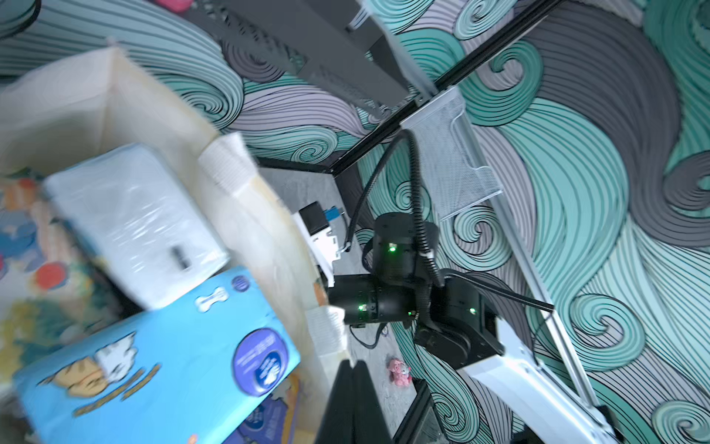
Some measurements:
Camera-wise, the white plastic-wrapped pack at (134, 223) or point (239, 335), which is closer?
white plastic-wrapped pack at (134, 223)
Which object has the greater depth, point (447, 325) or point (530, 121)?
point (530, 121)
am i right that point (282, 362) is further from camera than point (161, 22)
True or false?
False.
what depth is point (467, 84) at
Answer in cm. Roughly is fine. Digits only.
67
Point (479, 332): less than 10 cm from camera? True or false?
False.
